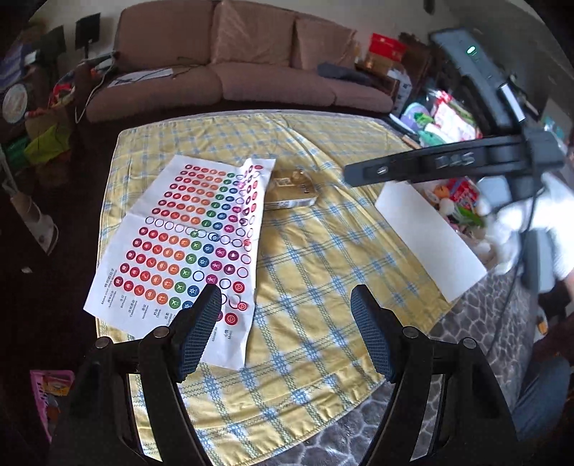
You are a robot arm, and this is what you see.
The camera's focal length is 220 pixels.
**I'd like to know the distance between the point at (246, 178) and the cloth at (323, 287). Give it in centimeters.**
It's about 16.5 cm.

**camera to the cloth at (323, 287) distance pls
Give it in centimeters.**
The camera is 21.3 cm from the cloth at (323, 287).

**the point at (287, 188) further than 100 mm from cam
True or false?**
true

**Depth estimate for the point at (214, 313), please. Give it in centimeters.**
Maybe 10.1 cm.

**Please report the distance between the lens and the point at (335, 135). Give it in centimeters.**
Approximately 47.6 cm.

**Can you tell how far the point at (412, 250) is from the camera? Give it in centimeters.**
I'd say 26.5 cm.

